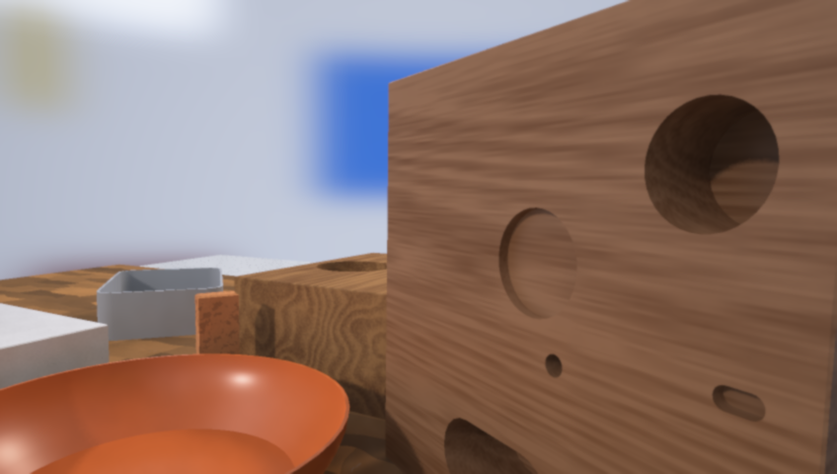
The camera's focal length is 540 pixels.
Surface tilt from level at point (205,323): 90 deg
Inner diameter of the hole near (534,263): 28mm
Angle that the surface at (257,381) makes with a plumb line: 28 deg
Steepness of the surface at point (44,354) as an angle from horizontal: 90 deg
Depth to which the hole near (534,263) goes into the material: 3mm
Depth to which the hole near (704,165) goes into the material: 22mm
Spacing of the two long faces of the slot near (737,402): 5mm
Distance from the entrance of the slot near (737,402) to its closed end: 3mm
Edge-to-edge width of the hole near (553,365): 6mm
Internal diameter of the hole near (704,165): 25mm
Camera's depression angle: 5 deg
